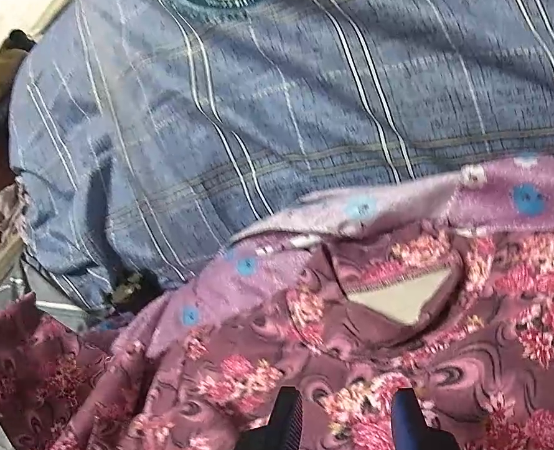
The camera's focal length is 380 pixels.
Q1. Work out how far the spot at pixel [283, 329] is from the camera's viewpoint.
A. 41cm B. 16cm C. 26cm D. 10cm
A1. C

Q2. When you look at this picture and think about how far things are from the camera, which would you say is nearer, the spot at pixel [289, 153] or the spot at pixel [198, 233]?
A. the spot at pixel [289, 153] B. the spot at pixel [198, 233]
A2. A

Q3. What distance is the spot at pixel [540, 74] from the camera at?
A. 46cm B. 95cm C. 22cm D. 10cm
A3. C

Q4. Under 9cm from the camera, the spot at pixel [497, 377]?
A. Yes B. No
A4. B

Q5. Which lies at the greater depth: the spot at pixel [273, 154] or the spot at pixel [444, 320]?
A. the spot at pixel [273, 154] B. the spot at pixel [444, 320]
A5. A

